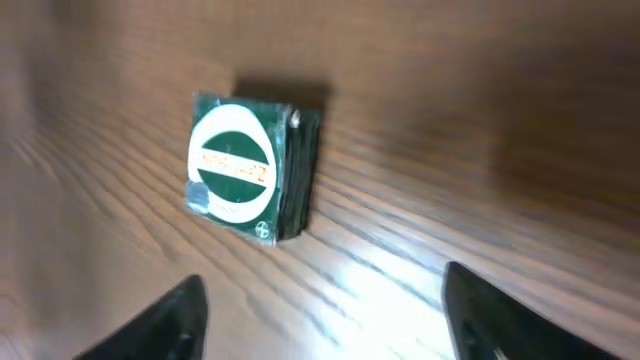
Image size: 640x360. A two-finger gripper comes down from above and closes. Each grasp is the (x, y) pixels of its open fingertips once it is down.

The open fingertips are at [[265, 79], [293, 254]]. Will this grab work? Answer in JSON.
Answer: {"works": true}

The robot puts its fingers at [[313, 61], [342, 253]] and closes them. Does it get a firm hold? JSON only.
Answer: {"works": false, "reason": "slips"}

